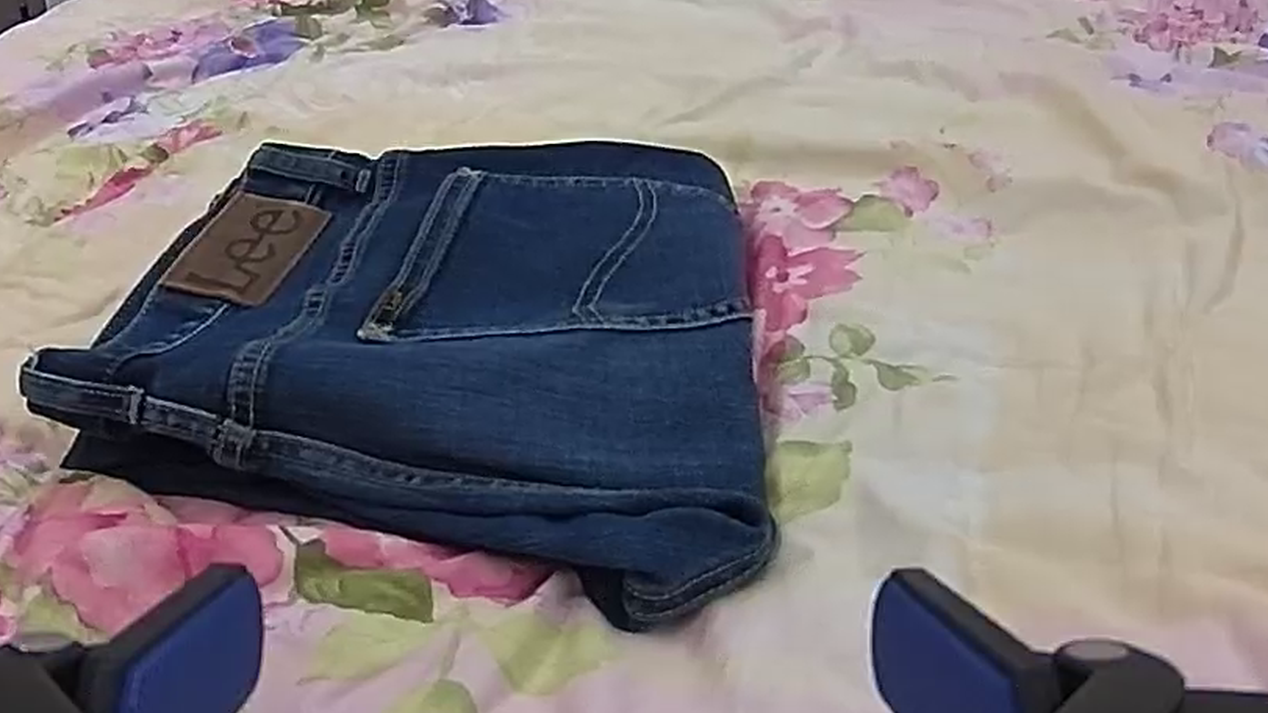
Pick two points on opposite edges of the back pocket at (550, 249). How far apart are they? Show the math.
True size ≈ 13.6 cm
Edges: (406, 255), (742, 243)
Apparent size = √((742 - 406)² + (255 - 243)²) = 336 px
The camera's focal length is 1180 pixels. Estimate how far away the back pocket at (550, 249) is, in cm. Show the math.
Distance from the camera = focal length × true size / apparent size = 1180 × 13.6 / 336 = 47.8 cm
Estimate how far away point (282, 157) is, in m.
0.534
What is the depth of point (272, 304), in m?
0.464
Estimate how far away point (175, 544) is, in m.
0.366
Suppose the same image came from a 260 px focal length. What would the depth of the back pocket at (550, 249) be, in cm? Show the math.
Distance from the camera = focal length × true size / apparent size = 260 × 13.6 / 336 = 10.5 cm
